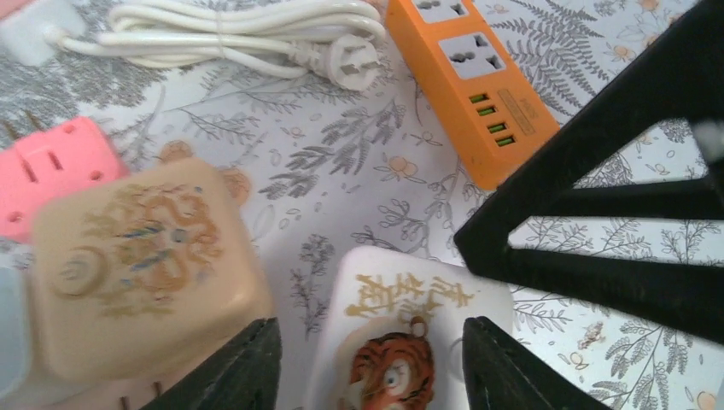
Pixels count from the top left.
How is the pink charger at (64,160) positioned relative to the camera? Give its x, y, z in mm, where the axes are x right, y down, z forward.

(-161, -23, 196)

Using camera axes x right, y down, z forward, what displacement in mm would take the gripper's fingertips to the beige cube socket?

(-62, -11, 10)

